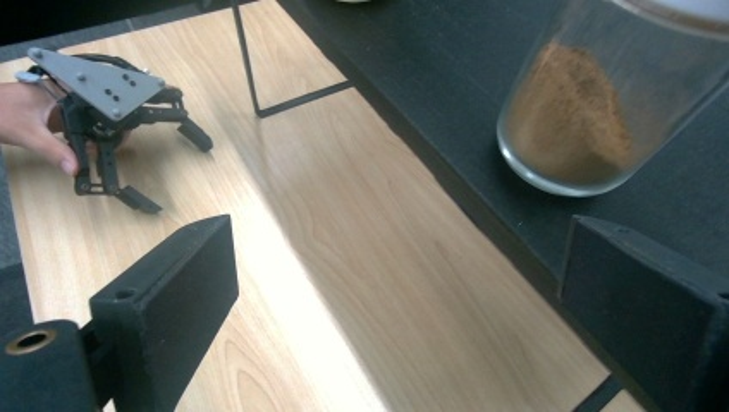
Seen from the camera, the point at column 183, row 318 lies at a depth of 0.070 meters.
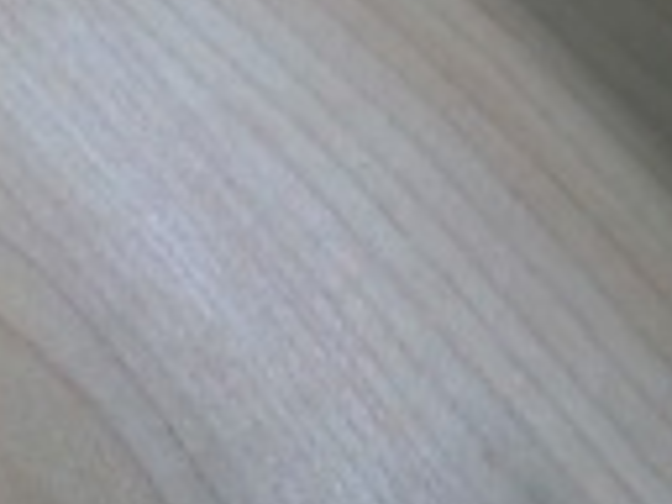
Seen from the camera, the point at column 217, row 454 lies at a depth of 0.157 meters.
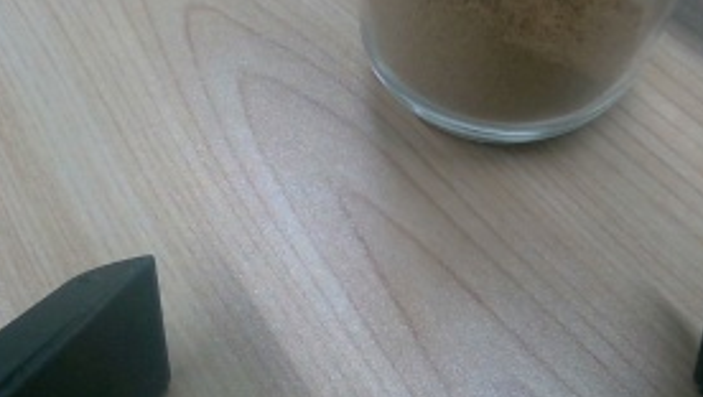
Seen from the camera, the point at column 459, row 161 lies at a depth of 0.113 meters.
